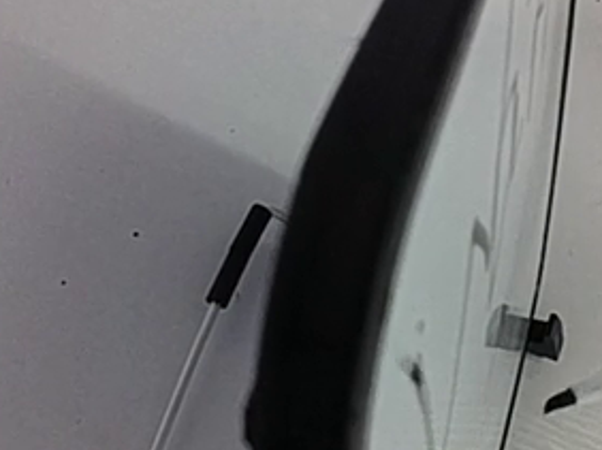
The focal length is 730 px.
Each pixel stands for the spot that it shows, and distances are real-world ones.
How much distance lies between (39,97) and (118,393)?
0.548 ft

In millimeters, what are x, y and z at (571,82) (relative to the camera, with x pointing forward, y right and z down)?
(477, 187, -101)

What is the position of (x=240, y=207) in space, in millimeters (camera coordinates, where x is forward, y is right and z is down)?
(368, -31, -9)

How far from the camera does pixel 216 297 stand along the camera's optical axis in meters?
0.339

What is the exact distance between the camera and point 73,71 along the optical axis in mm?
386

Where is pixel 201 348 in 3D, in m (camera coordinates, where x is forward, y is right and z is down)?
(0.327, -0.046, 0.056)

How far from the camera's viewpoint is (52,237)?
1.105 feet

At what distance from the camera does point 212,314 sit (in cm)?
33.5

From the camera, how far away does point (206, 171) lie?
37.4 centimetres

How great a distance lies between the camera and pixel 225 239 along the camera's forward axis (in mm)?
357

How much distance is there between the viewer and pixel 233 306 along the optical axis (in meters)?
0.340

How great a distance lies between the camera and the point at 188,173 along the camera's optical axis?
37.1 centimetres

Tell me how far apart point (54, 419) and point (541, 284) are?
0.261 m

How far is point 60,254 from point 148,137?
8.1 cm

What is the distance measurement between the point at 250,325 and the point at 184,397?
0.154 ft

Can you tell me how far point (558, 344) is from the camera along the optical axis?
0.359m

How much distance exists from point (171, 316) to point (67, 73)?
153 millimetres
